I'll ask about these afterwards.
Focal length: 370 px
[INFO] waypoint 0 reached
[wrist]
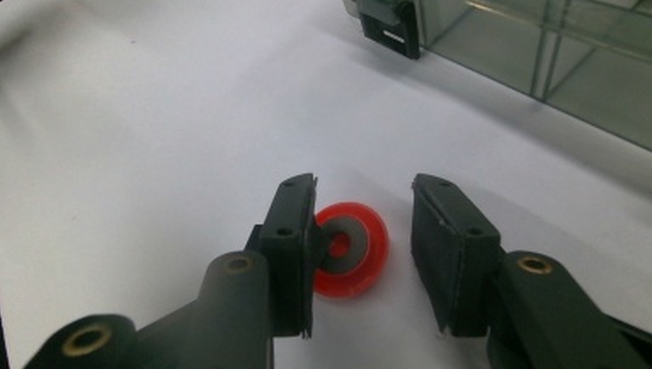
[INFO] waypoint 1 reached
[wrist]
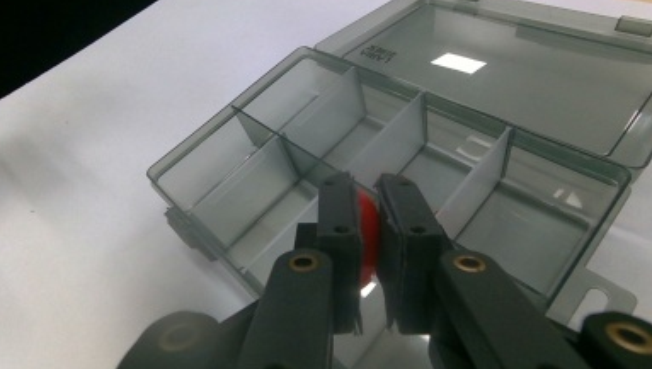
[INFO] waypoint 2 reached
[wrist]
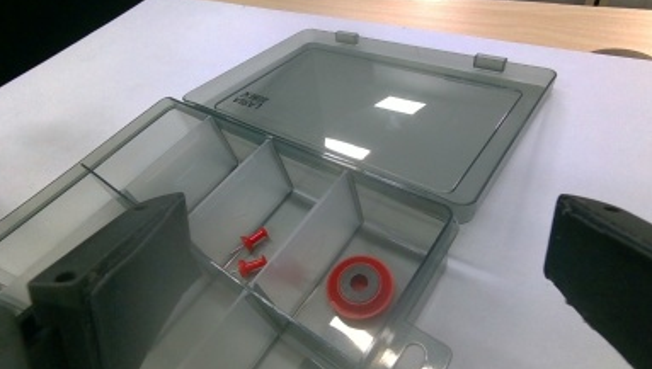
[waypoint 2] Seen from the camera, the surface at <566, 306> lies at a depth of 0.143 meters.
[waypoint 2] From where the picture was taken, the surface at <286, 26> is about 0.353 meters away.
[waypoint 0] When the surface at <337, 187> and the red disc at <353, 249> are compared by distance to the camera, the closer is the red disc at <353, 249>.
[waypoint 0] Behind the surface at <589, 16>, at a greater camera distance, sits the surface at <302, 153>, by 0.057 meters.
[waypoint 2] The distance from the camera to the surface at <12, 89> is 0.403 meters.
